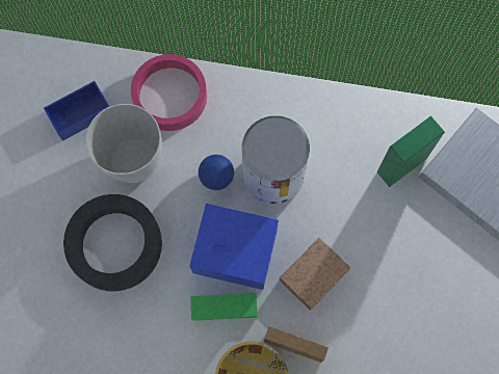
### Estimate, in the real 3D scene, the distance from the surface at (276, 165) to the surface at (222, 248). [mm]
116 mm

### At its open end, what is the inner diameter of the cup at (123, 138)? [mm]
81 mm

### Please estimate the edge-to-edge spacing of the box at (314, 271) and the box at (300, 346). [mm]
37 mm

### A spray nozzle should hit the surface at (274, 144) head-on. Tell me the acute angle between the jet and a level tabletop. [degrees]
90 degrees

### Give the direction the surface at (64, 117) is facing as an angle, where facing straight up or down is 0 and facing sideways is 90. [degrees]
0 degrees

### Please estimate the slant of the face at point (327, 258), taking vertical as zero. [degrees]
90 degrees

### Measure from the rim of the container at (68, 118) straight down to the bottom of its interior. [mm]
22 mm

